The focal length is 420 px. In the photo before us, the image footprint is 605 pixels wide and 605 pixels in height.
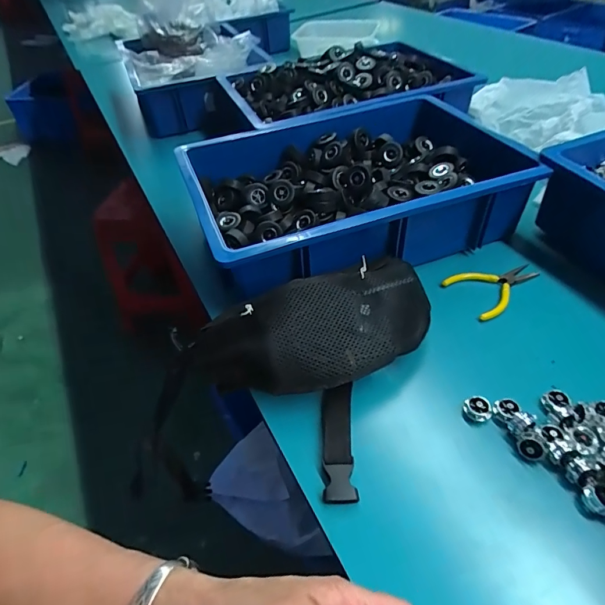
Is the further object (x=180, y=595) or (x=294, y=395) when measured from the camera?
(x=294, y=395)

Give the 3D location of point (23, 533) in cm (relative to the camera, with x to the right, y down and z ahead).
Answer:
(-18.4, 15.2, 27.9)

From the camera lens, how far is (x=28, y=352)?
1.496 meters

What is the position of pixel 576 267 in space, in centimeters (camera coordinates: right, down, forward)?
(36.5, -4.7, 56.1)

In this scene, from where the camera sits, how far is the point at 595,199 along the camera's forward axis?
1.672 ft

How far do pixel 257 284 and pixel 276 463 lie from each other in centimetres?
42.5

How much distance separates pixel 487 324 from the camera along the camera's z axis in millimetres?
527

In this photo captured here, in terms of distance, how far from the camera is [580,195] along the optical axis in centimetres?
52.4

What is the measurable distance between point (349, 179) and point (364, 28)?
1030 mm

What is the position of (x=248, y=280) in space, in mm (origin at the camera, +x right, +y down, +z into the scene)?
(-64, -27, 500)

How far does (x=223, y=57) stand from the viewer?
945mm

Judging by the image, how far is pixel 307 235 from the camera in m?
0.463

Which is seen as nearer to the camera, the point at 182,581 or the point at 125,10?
the point at 182,581

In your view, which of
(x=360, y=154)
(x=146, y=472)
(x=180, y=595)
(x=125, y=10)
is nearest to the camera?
(x=180, y=595)

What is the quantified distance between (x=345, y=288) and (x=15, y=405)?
4.419ft

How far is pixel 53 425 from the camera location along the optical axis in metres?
1.287

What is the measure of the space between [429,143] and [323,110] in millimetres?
186

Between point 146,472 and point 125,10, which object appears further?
point 125,10

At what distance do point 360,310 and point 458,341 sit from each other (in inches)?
6.35

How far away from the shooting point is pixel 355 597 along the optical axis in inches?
9.17

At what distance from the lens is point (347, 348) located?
41.4 cm

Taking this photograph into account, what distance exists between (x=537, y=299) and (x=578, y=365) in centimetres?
9.2

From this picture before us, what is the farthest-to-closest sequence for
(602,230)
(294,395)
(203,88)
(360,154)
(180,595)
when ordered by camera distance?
(203,88), (360,154), (602,230), (294,395), (180,595)
